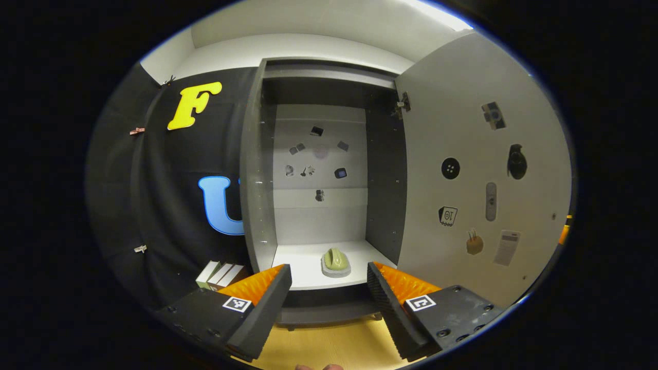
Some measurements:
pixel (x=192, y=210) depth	22.5 in
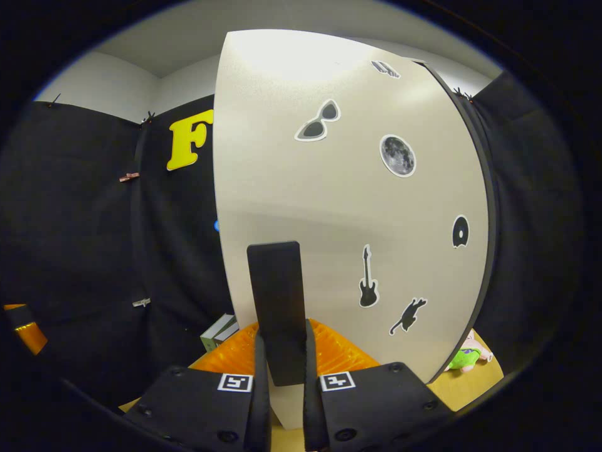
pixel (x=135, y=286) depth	26.0 in
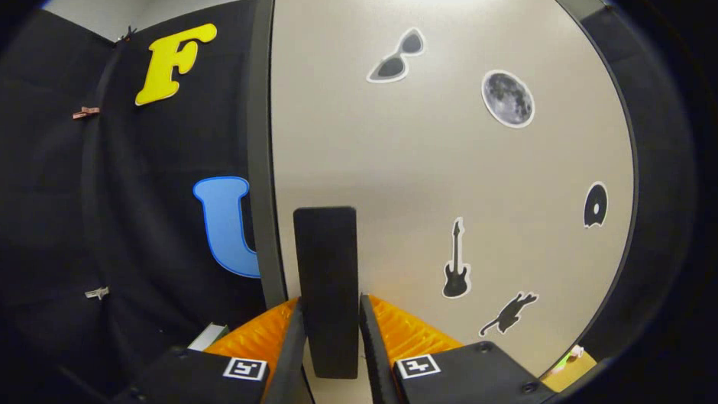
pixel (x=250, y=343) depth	3.2 in
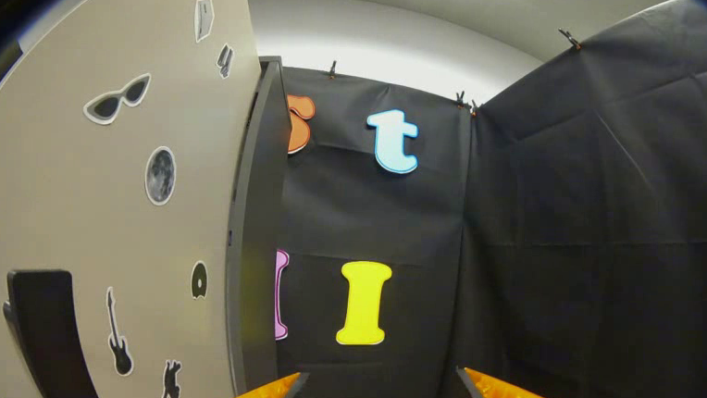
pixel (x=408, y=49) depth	46.2 in
